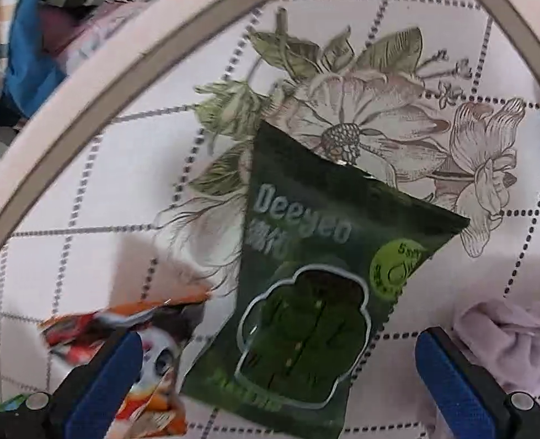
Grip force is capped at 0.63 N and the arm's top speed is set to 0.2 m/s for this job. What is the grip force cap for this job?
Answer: The grip force cap is 0.63 N.
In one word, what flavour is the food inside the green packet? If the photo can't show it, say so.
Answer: Unknown
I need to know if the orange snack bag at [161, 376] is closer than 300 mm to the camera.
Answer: yes
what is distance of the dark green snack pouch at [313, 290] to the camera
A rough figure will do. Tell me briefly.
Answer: Depth: 111 mm.
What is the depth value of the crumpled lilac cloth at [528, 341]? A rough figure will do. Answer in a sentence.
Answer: Its depth is about 103 mm.
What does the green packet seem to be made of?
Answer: It seems to be made of thin, flexible plastic film.
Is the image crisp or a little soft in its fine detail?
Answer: The image is a little soft, with fine details and small lettering looking blurred.
